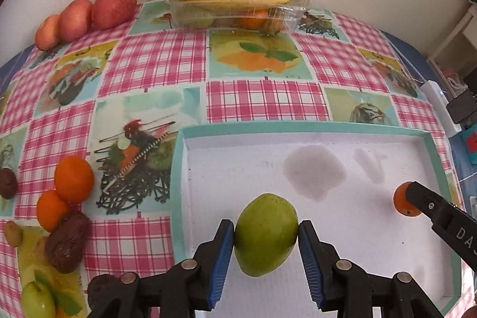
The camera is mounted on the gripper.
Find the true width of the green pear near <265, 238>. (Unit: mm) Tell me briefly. Roughly 36 mm.
